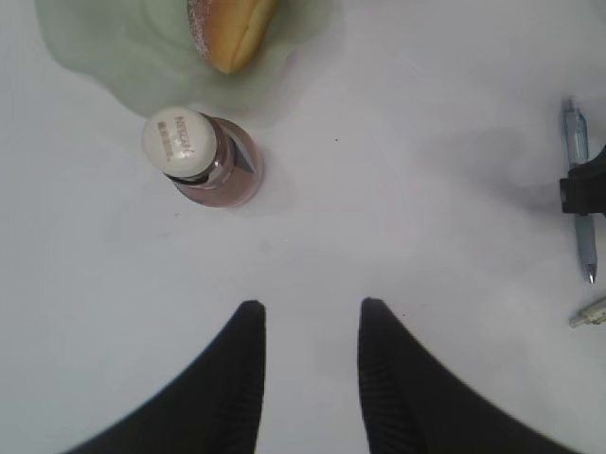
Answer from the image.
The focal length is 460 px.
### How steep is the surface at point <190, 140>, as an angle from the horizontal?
Around 13 degrees.

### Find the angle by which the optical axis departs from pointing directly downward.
Around 2 degrees.

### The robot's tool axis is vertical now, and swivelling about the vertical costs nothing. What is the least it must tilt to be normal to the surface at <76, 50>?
Around 44 degrees.

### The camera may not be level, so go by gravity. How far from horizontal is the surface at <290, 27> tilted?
Around 45 degrees.

